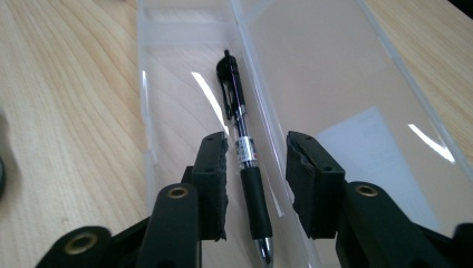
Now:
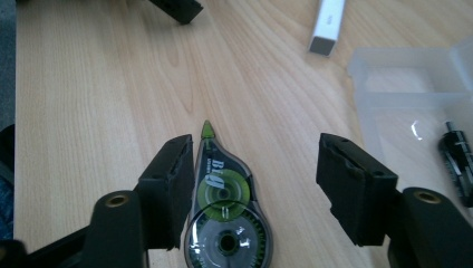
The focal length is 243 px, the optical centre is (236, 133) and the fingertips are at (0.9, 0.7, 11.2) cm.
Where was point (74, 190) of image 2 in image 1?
out of view
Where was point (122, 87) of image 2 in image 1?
out of view
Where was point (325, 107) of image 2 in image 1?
[109, 45]
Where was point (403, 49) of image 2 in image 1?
out of view
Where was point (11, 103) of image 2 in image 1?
out of view
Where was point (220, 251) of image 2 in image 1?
out of view
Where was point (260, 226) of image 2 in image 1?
out of view
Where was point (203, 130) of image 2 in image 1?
out of view
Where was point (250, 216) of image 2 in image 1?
out of view
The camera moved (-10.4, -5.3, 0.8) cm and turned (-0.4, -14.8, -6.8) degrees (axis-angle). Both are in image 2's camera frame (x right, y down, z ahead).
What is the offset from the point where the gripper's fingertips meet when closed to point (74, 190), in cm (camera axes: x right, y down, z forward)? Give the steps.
Same point in image 1: out of view, so can't triangulate
Depth by eye ≈ 15.7 cm
Right of the camera = (x - centre x) · depth / focal length = (74 - 236) · 15.7 / 243 = -10.5 cm
Down from the camera = (y - centre y) · depth / focal length = (190 - 133) · 15.7 / 243 = 3.7 cm
Offset = (right, down, depth) - fingertips = (-10.5, 3.7, 15.7) - (0.9, 0.7, 11.2) = (-11.4, 3.0, 4.5) cm
Would the fingertips close on that exact spot? no
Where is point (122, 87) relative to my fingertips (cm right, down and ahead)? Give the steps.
Same point in image 1: out of view, so can't triangulate
Depth by eye ≈ 19.2 cm
Right of the camera = (x - centre x) · depth / focal length = (122 - 236) · 19.2 / 243 = -9.0 cm
Down from the camera = (y - centre y) · depth / focal length = (87 - 133) · 19.2 / 243 = -3.6 cm
Offset = (right, down, depth) - fingertips = (-9.0, -3.6, 19.2) - (0.9, 0.7, 11.2) = (-9.9, -4.3, 8.0) cm
Would the fingertips close on that exact spot? no
